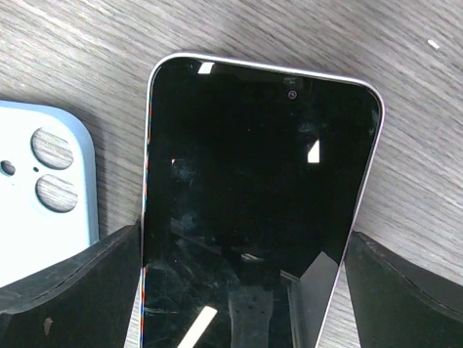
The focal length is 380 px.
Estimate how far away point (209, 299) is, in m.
0.157
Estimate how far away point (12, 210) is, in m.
0.144
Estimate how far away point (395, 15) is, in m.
0.121
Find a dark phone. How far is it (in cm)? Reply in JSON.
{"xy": [260, 152], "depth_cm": 13.1}
